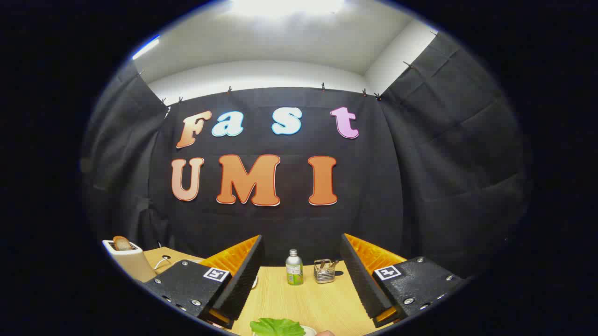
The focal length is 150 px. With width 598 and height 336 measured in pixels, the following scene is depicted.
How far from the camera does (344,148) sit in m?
0.961

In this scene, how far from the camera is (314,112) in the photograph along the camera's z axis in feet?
3.437

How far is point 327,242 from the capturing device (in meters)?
0.750

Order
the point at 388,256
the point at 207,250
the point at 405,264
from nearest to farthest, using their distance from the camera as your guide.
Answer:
1. the point at 405,264
2. the point at 388,256
3. the point at 207,250

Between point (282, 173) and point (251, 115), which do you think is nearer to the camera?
point (282, 173)

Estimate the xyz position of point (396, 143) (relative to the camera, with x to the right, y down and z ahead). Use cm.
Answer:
(63.8, -23.6, 89.4)

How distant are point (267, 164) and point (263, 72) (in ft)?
5.923

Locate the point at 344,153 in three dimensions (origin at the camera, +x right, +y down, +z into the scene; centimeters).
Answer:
(25.9, -15.2, 94.8)

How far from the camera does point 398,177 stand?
0.828 m

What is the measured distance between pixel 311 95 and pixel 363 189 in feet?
3.083

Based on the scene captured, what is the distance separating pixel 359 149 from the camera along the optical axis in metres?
0.970

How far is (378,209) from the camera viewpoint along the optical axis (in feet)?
2.656

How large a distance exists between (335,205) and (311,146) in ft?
1.385

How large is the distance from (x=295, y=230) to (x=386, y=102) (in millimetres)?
1285

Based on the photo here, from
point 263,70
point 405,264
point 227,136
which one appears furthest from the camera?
point 263,70

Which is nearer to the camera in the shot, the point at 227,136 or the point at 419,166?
the point at 419,166

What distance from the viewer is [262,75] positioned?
1624 millimetres

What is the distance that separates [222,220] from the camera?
738 mm

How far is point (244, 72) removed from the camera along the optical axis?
1600 mm

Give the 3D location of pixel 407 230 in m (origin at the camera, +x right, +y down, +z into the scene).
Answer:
(0.599, 0.373, 0.671)

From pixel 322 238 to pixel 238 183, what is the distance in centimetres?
58.0

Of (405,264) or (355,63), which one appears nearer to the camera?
(405,264)

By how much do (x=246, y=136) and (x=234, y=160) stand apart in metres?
0.199
